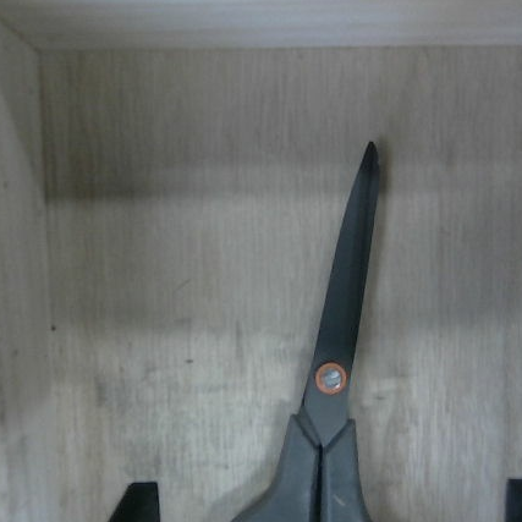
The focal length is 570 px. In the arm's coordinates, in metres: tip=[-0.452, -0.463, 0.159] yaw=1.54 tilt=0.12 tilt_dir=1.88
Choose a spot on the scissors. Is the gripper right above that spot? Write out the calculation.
Scissors: pixel (312, 507)
Where the gripper would land: (309, 451)
Offset right in the image ≈ 0.001 m
Offset up in the image ≈ -0.020 m
Image right, in the arm's axes = (cos(yaw), sin(yaw)) = (cos(1.54), sin(1.54)) = (0.031, 1.000)
Image up, in the arm's axes = (-sin(yaw), cos(yaw)) = (-1.000, 0.031)
Move = offset right × image right + offset up × image up = 0.001 × (0.031, 1.000) + (-0.020) × (-1.000, 0.031) = (0.020, 0.000) m
Goal = tip + move = (-0.452, -0.463) + (0.020, 0.000) = (-0.432, -0.463) m
Length of the move = √(0.020² + 0.000²) = 0.02000 m
Lined up (within 0.02 m)? 0.02000 ≥ 0.02, so no
